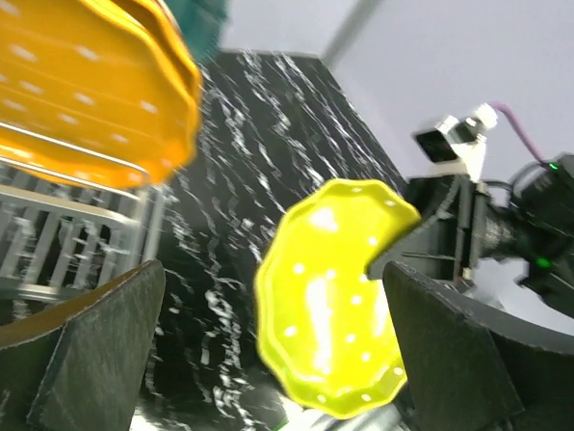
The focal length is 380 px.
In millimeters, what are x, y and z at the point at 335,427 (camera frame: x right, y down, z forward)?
(67, 292, 509)

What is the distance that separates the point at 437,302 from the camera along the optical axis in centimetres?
10.1

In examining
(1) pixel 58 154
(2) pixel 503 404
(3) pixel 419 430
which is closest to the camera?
(2) pixel 503 404

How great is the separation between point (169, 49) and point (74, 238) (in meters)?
0.336

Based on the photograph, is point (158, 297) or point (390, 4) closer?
point (158, 297)

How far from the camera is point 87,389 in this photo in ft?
0.281

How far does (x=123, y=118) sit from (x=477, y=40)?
2.428ft

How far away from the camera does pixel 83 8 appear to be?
0.194 metres

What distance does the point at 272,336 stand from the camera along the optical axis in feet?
0.901

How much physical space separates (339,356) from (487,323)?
0.800 feet

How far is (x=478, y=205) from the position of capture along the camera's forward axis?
343mm

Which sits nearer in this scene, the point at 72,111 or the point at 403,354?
the point at 403,354

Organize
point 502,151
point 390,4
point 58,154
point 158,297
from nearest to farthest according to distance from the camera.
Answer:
point 158,297, point 58,154, point 502,151, point 390,4

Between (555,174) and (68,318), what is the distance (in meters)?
0.389

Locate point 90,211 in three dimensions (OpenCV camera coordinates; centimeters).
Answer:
(-13.4, -0.3, 25.2)

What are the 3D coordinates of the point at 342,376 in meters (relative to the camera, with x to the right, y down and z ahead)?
(0.046, 0.133, 0.308)

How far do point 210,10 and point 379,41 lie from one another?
0.667 meters

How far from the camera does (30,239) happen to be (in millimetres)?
450

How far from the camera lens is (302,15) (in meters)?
0.863

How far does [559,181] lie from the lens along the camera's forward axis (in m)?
0.333

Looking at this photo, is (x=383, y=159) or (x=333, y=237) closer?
(x=333, y=237)

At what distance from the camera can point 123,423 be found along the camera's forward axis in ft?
0.349

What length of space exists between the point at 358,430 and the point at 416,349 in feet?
1.600
